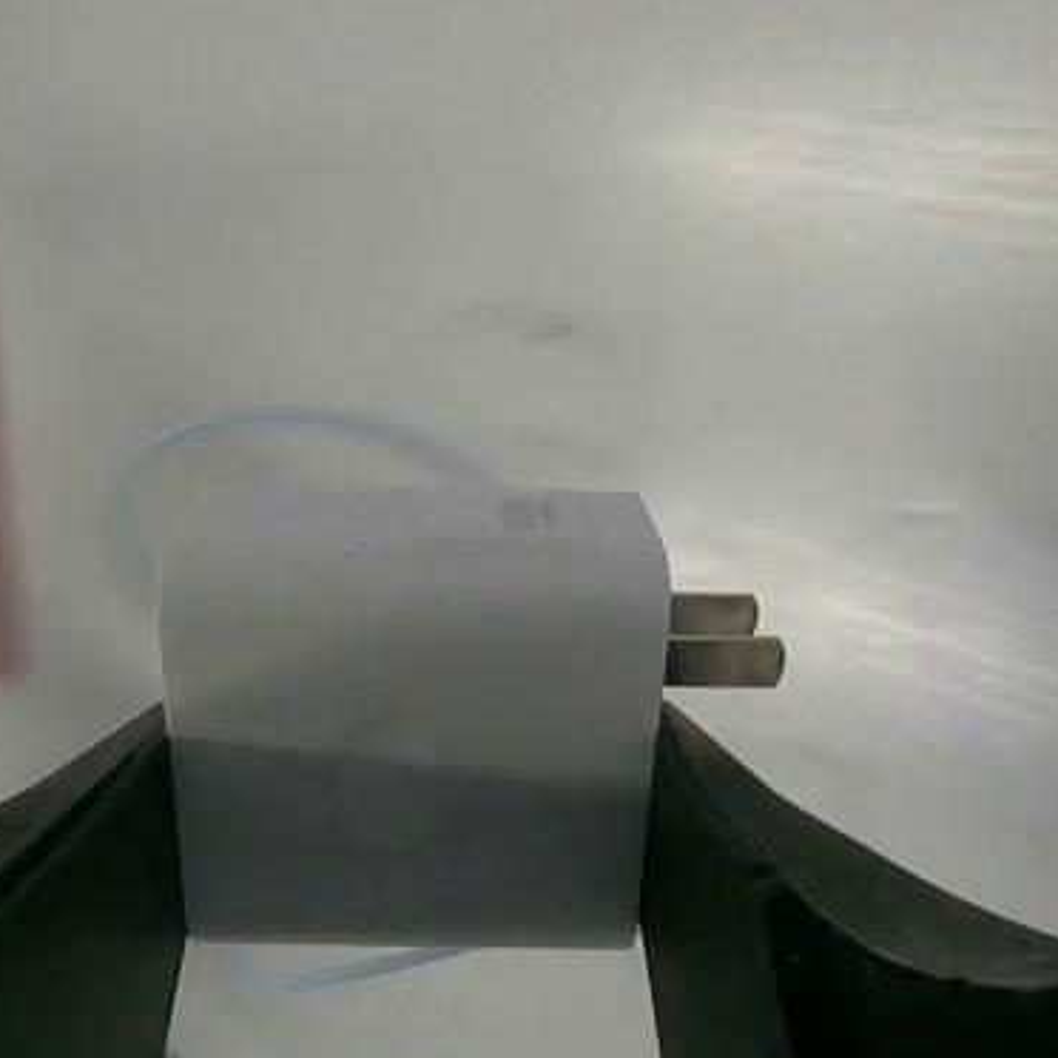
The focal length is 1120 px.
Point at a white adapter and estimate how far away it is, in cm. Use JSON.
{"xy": [413, 675], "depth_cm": 12.1}
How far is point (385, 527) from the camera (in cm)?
12.1
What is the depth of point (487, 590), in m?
0.12
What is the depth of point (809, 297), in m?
0.23
